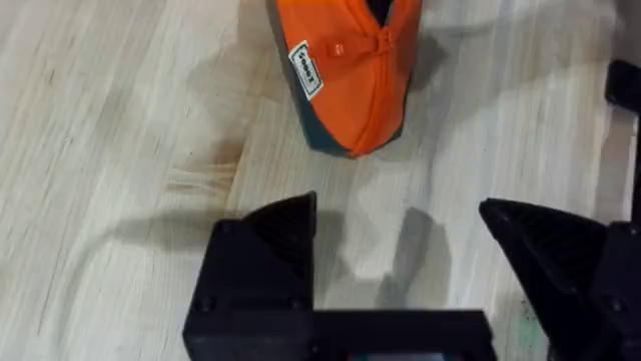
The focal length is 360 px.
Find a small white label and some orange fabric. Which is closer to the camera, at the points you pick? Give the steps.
Small white label: at (305, 68), depth ~ 26.1 cm
Orange fabric: at (362, 51), depth ~ 22.3 cm
Depths: 22.3 < 26.1
Closer to the camera: orange fabric
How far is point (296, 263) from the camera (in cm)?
14.8
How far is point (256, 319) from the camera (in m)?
0.116
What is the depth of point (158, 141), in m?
0.274
